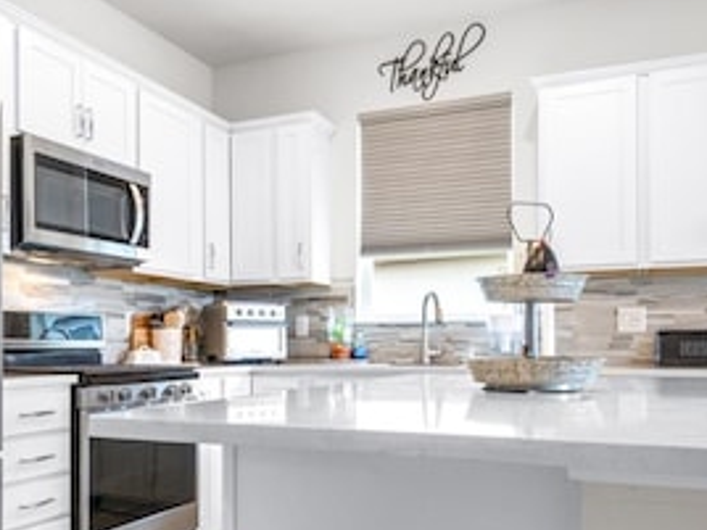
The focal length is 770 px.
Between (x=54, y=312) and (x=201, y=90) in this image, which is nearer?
(x=54, y=312)

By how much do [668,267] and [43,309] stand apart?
9.56 feet

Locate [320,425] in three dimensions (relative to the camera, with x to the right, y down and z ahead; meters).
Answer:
(-0.04, 0.19, 0.87)

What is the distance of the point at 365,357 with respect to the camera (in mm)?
4506

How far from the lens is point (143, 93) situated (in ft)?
12.6

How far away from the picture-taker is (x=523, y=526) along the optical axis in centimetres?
108

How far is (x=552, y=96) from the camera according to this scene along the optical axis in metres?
4.01

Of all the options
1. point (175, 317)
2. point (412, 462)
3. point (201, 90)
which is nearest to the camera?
point (412, 462)

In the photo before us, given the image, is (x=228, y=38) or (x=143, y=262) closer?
(x=143, y=262)

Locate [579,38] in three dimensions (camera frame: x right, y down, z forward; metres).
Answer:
(1.15, -1.14, 4.27)

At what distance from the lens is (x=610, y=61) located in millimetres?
4198

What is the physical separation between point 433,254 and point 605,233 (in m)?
0.97

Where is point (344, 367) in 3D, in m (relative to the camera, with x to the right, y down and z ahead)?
(-0.06, 0.55, 3.98)

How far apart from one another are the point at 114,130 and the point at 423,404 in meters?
2.80

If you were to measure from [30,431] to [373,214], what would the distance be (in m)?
2.57

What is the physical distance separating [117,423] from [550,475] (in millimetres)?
593

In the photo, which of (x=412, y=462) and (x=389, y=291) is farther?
(x=389, y=291)

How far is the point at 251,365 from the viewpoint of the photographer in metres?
4.09

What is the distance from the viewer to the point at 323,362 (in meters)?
4.36

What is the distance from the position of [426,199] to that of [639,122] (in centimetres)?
117

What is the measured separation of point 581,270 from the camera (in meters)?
3.91

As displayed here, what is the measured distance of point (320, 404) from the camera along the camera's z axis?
3.93ft

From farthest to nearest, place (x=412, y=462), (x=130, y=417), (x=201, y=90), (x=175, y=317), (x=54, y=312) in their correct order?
(x=201, y=90), (x=175, y=317), (x=54, y=312), (x=412, y=462), (x=130, y=417)
